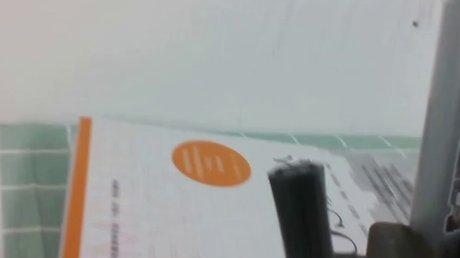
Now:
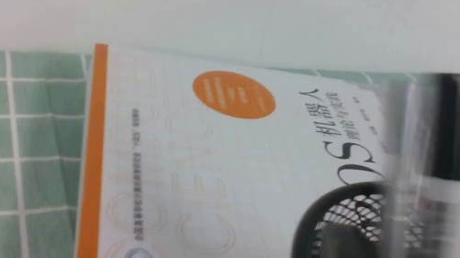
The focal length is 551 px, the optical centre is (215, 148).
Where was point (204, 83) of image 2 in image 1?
[183, 153]
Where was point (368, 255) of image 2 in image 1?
on the gripper
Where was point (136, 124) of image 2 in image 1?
[115, 195]
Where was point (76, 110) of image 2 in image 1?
[59, 180]
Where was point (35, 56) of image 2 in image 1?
[21, 128]
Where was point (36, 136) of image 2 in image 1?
[20, 207]
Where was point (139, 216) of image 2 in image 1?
out of view
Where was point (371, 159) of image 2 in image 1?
[340, 224]
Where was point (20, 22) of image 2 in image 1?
[8, 97]
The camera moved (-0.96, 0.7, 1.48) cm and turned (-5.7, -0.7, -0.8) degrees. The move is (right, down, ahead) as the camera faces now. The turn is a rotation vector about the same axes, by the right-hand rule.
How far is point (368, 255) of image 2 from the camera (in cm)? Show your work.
Same point in image 1: it moves with the camera, so can't triangulate
Depth ≈ 9.5 cm
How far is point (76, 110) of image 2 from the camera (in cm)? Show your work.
Same point in image 1: (59, 180)
Lens distortion: small
Corrected for the turn = (59, 180) rotated by (5.7, 0.7, 0.8) degrees = (66, 123)
Disparity in y = 123 - 110 = 13 px
Pixels from centre = 123 - 148 = -25 px
Depth = (focal length * move down - pixels from centre * move ahead) / disparity = (551 * 0.7 - (-25) * 1.48) / 13 = (385.7 - (-37)) / 13 = 422.7 / 13 = 32.5 cm
